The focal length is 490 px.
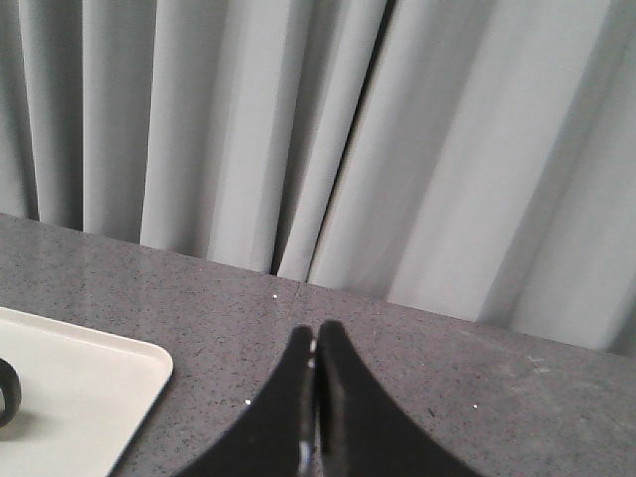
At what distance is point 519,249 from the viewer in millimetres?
620

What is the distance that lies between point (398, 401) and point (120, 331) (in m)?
0.292

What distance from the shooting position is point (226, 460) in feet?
0.208

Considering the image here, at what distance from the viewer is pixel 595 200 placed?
0.608m

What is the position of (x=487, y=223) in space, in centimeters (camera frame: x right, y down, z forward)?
(21.4, -0.5, 61.0)

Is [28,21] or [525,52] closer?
[525,52]

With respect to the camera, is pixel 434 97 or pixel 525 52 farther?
pixel 434 97

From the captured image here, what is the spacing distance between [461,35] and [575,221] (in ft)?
0.901

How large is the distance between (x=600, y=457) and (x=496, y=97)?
388 millimetres

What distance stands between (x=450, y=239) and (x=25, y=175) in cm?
58.6

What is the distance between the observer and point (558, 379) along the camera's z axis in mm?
575

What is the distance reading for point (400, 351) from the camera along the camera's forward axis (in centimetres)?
56.6

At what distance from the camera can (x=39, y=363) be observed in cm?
44.4

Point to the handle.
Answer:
(8, 393)

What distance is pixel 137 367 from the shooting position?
461mm

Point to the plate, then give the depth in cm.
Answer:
(80, 393), 42.3 cm

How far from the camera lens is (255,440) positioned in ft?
0.225

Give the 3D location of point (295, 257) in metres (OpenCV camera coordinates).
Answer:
(-0.026, 0.041, 0.657)

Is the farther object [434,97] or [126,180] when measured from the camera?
[126,180]
